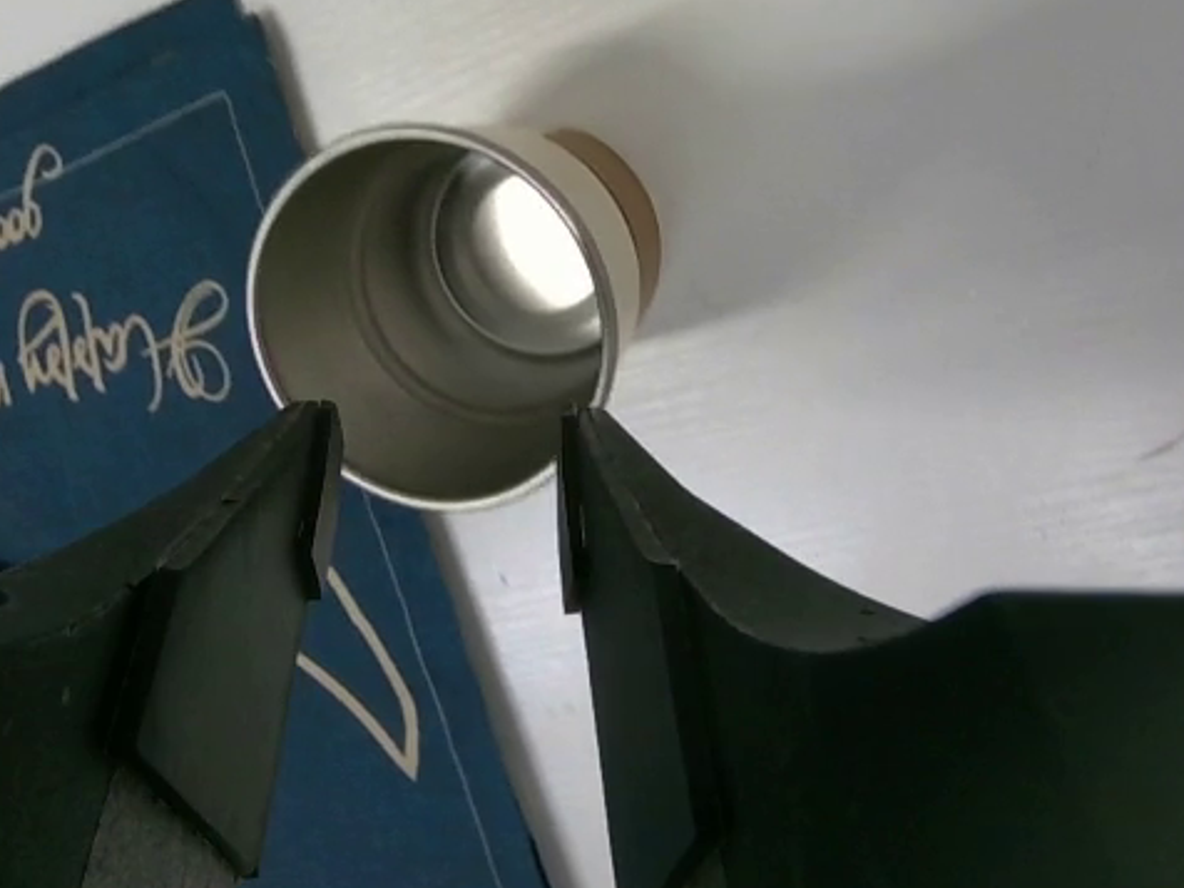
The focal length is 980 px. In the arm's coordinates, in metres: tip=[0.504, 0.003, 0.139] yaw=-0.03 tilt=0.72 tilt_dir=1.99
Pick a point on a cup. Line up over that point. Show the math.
Cup: at (448, 309)
Going straight down, the gripper lands at: (627, 274)
Gap right in the picture ≈ -0.049 m
Gap up in the picture ≈ -0.012 m
Picture right, in the arm's axes = (cos(yaw), sin(yaw)) = (cos(-0.03), sin(-0.03)) = (1.000, -0.030)
Picture up, in the arm's axes = (-sin(yaw), cos(yaw)) = (0.030, 1.000)
Move = gap right * picture right + gap up * picture up = -0.049 * (1.000, -0.030) + (-0.012) * (0.030, 1.000) = (-0.049, -0.011) m
Target = tip + move = (0.504, 0.003) + (-0.049, -0.011) = (0.455, -0.008) m
Distance to move = sqrt((-0.049)^2 + (-0.011)^2) = 0.050 m
Lined up already (within 0.02 m)? 0.050 >= 0.02, so no
